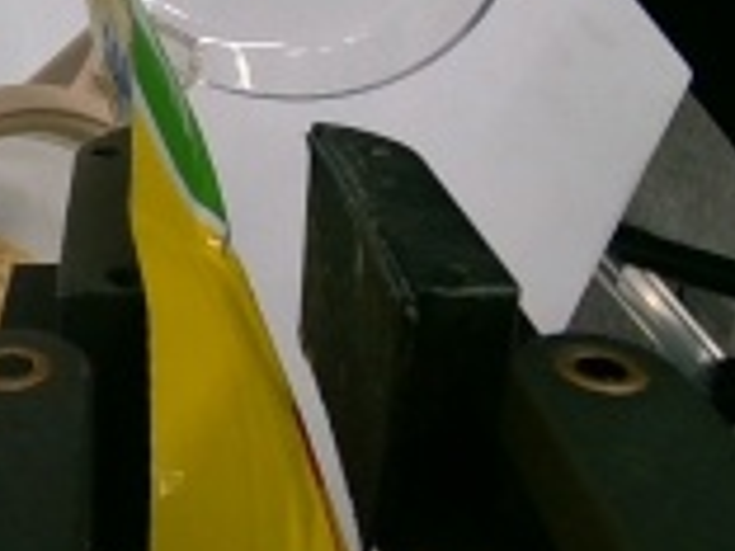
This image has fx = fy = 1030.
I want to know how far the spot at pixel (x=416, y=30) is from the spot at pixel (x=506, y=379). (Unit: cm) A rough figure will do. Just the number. 13
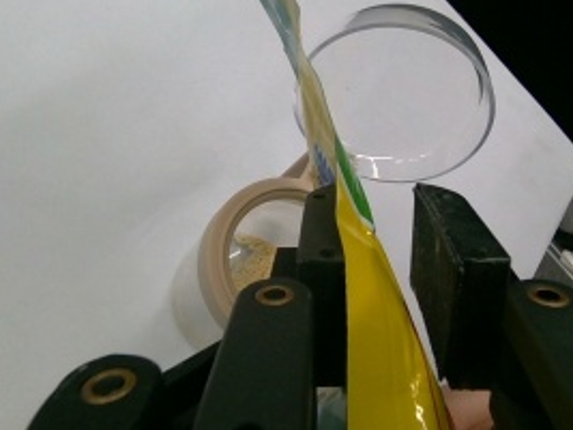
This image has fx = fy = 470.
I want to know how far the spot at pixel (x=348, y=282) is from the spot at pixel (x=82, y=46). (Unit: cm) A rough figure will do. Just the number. 28
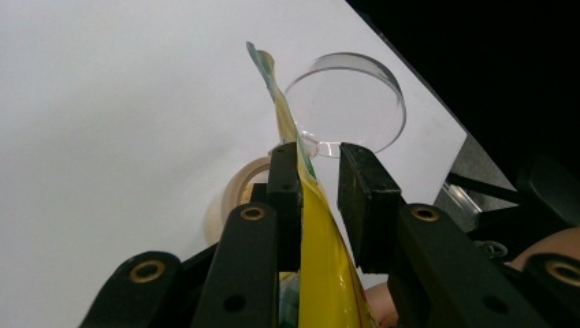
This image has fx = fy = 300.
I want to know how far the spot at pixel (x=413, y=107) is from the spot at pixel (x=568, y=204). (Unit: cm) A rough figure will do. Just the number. 22
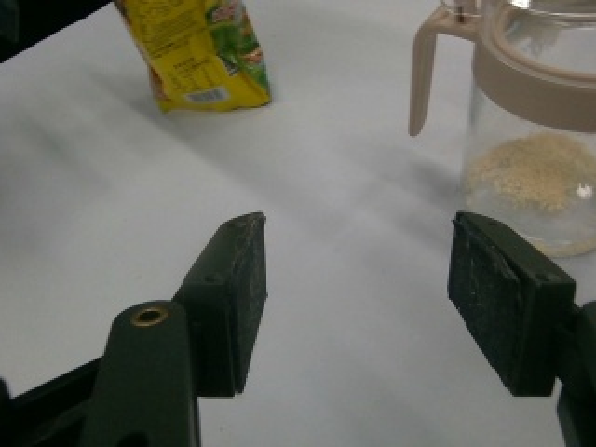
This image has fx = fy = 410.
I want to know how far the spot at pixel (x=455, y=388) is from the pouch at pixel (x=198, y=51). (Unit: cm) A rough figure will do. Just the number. 25
